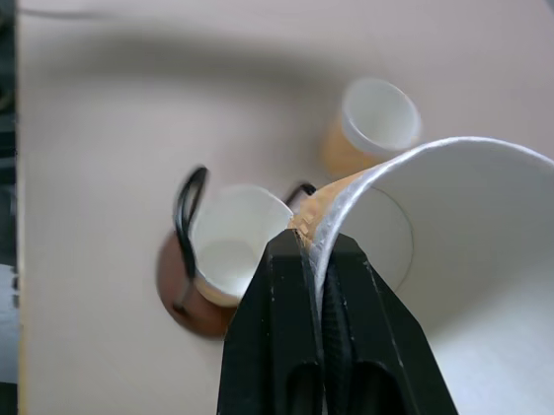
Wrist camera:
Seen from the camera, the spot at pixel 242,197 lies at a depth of 0.268 m.
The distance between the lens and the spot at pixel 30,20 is 0.361 m.
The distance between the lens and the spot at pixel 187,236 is 0.216 m.
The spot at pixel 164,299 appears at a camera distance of 0.303 m.
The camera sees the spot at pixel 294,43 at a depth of 0.449 m.
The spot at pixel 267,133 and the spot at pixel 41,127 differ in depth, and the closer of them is the spot at pixel 41,127.
